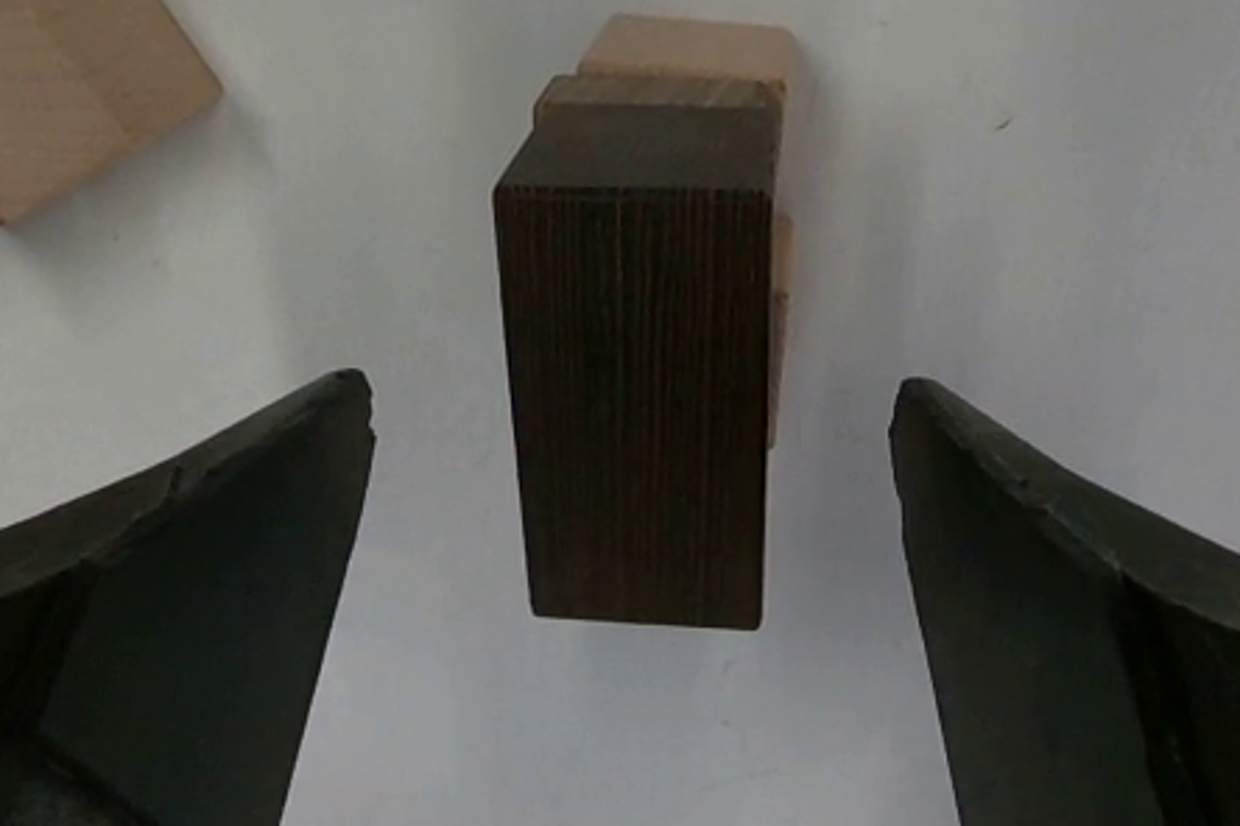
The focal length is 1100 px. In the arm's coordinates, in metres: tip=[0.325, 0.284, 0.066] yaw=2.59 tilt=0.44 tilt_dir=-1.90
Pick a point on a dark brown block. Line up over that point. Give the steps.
Dark brown block: pixel (640, 355)
Spot straight below the gripper: (628, 400)
Error right in the picture ≈ 0.005 m
Error up in the picture ≈ 0.018 m
Picture right, in the arm's axes = (cos(yaw), sin(yaw)) = (cos(2.59), sin(2.59)) = (-0.852, 0.524)
Picture up, in the arm's axes = (-sin(yaw), cos(yaw)) = (-0.524, -0.852)
Move = error right * picture right + error up * picture up = 0.005 * (-0.852, 0.524) + 0.018 * (-0.524, -0.852) = (-0.014, -0.013) m
Goal = tip + move = (0.325, 0.284) + (-0.014, -0.013) = (0.311, 0.271) m
Length of the move = sqrt((-0.014)^2 + (-0.013)^2) = 0.019 m
Lined up already (within 0.02 m)? 0.019 < 0.02, so yes
